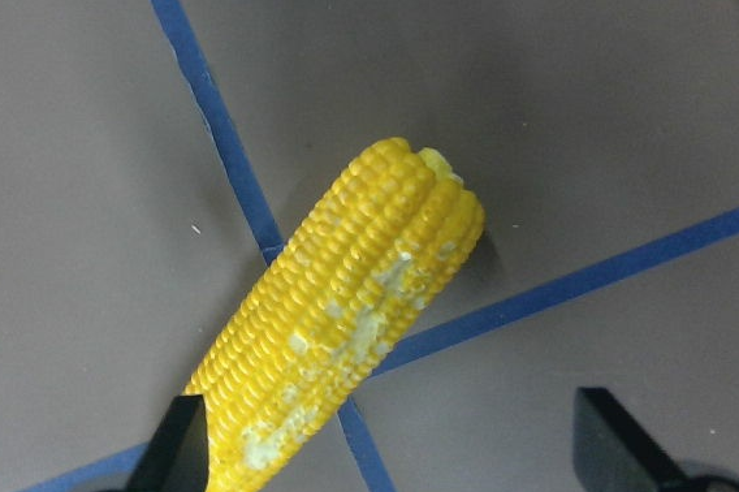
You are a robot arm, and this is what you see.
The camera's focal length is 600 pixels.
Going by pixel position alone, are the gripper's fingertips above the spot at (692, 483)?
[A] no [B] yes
B
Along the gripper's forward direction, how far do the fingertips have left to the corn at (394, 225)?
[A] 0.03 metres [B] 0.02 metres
A
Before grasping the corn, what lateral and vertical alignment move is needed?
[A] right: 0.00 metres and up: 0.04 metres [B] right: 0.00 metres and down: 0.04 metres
A
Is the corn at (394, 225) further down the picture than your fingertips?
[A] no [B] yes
A
